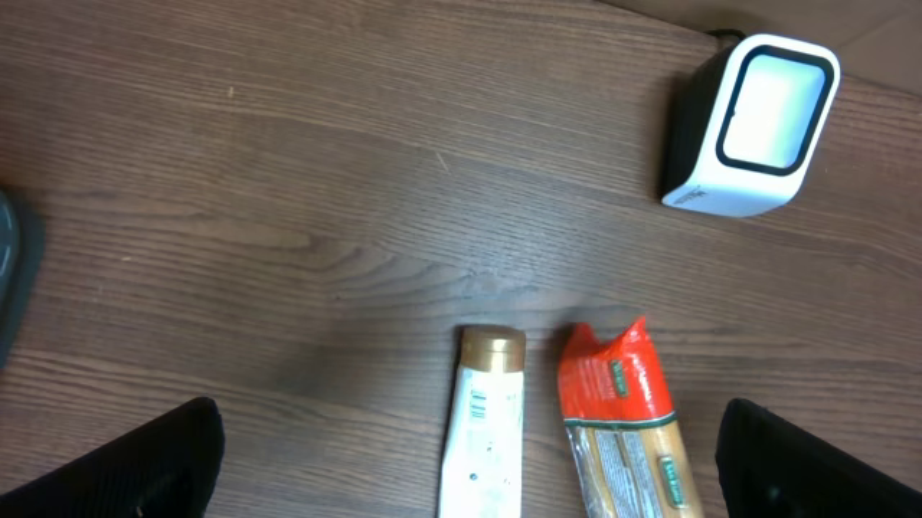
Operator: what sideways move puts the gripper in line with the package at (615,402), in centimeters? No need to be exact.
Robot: Right: 11 centimeters.
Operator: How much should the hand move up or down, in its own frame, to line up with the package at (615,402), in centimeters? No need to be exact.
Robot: Down: 16 centimeters.
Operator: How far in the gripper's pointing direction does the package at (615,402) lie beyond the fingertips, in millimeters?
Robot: 176 millimeters.
